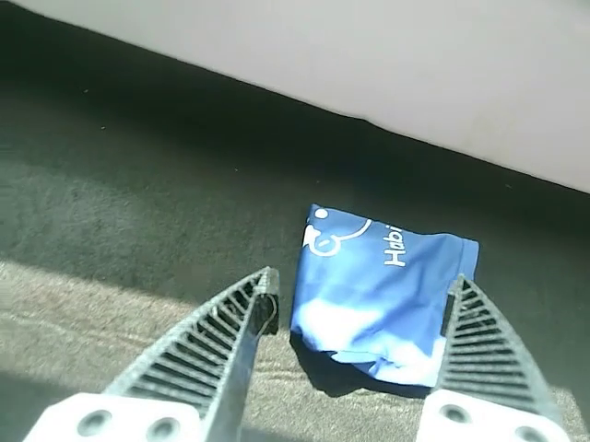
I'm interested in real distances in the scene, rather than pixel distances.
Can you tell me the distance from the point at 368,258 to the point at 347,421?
145 mm

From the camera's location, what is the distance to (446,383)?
85 mm

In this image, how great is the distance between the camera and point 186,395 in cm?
8.4

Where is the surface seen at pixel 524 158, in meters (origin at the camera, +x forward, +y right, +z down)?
(0.541, 0.300, -0.073)

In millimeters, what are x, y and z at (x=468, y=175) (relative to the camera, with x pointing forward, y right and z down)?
(521, 221, -50)

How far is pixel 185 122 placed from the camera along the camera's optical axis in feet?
1.53

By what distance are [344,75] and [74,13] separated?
1.026 ft

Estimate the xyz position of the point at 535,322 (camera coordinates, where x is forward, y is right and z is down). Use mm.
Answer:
(445, 258, 114)

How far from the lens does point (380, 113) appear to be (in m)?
0.52

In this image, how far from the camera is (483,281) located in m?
0.45

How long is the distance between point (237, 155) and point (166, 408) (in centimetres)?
39.9

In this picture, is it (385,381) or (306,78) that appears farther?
(306,78)

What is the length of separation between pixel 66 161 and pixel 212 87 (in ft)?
0.60

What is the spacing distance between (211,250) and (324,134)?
0.20m

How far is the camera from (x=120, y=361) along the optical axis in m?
0.34

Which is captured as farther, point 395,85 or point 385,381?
point 395,85

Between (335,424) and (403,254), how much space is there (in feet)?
0.56

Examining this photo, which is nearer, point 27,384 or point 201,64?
point 27,384

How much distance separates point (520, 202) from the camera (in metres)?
0.52

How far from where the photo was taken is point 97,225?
393 millimetres

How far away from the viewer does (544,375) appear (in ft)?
1.38
